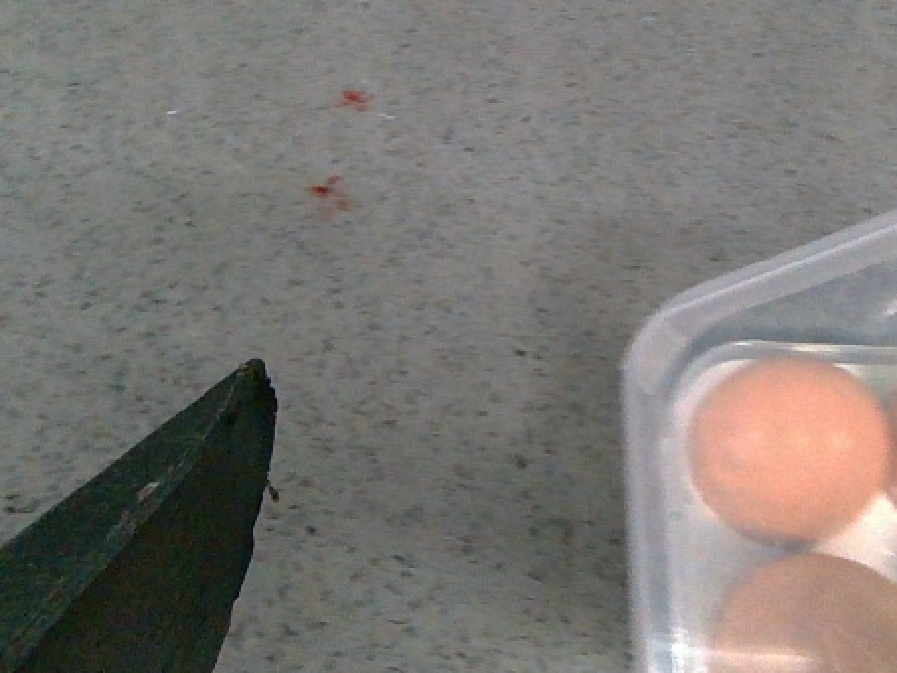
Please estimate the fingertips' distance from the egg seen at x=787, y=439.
approximately 0.094 metres
